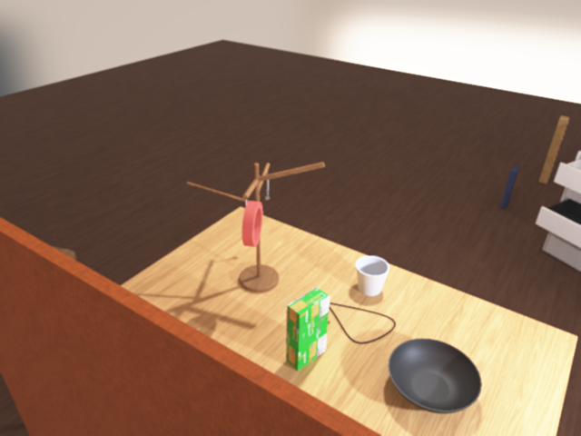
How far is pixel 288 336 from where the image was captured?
102.5 cm

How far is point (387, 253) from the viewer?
2521 mm

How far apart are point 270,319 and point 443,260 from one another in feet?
5.090

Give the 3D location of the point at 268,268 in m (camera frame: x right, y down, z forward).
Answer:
(-0.062, 0.141, 1.333)

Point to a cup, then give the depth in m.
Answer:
[371, 268], 1.294 m

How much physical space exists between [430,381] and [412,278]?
1.161 feet

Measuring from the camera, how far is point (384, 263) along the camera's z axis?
126.6 centimetres

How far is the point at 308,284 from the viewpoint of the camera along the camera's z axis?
1.298m

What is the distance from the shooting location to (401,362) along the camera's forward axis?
104.8 centimetres

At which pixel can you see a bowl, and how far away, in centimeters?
(435,375), 104.0 centimeters

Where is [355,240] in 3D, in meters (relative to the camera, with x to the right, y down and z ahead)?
(0.358, 0.123, 2.623)

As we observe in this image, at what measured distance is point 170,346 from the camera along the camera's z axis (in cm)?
53.5

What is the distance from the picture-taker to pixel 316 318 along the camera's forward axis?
39.77 inches

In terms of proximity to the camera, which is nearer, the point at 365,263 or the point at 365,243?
the point at 365,263

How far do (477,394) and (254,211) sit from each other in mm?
591

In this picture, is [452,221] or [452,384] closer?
[452,384]

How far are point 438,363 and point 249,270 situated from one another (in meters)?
0.547

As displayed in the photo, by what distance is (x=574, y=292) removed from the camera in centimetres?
228.5
